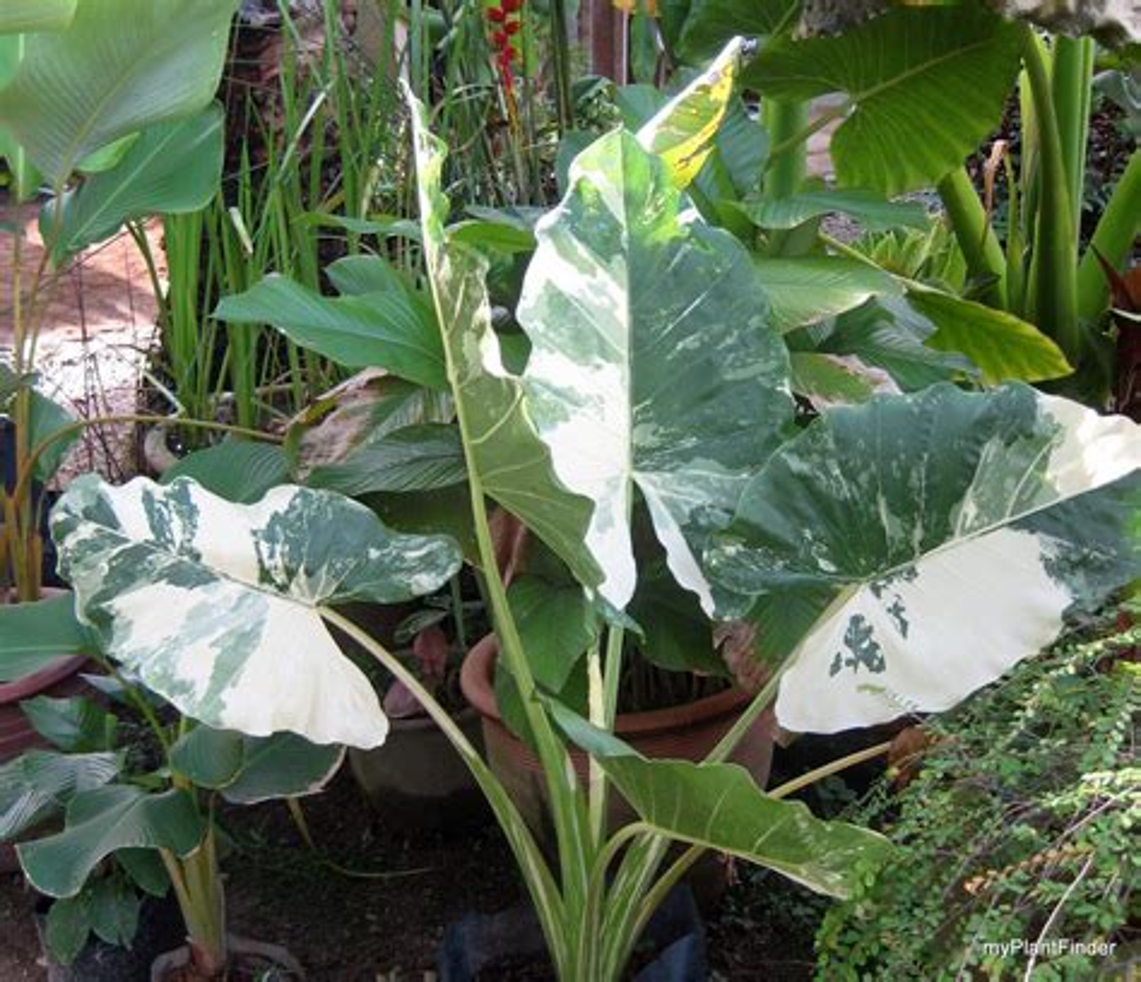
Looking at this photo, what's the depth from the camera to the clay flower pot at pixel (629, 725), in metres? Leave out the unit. 2.321
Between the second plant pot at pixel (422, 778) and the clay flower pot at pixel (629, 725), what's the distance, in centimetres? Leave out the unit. 46.9
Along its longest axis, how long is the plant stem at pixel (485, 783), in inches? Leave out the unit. 15.7
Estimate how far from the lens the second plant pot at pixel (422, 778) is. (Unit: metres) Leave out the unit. 2.704
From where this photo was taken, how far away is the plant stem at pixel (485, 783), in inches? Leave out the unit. 80.2
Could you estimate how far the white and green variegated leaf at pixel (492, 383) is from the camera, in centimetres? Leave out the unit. 179.0
